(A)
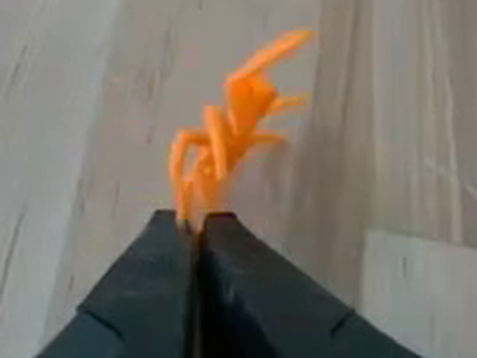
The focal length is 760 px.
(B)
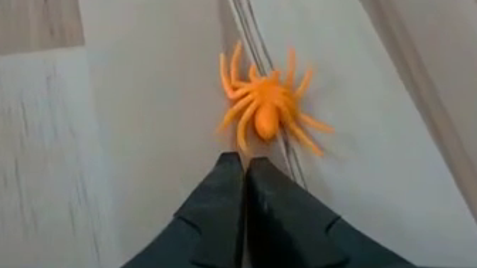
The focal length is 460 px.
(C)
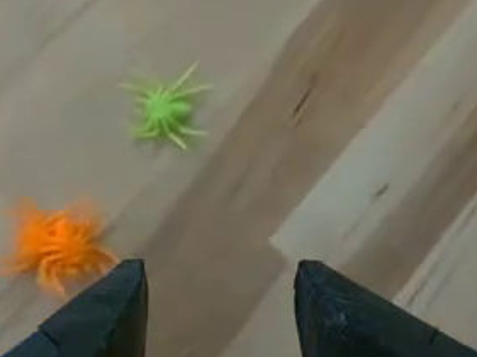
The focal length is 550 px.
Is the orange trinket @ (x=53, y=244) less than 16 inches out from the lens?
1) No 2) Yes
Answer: 2
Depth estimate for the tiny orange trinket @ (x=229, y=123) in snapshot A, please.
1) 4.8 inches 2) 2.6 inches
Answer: 1
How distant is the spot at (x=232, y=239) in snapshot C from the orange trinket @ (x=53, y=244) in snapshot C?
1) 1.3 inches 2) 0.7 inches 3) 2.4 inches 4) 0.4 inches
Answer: 3
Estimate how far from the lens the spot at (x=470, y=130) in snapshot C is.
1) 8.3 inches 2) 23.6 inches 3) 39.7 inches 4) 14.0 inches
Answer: 1
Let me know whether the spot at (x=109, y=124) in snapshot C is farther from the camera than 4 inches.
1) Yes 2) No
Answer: 1
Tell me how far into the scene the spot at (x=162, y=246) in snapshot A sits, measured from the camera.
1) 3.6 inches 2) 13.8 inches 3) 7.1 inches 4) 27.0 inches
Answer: 1
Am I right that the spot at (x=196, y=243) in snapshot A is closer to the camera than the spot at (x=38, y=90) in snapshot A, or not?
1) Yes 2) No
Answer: 1
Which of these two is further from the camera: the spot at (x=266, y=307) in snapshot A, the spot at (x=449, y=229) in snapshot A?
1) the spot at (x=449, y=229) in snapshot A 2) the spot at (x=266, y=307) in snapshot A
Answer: 1
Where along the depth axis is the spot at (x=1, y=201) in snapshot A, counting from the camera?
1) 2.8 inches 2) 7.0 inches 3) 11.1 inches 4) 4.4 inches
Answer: 4
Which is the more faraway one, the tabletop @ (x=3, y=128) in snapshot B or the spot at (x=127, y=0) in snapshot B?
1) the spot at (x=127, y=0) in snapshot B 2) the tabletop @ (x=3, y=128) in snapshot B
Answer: 1
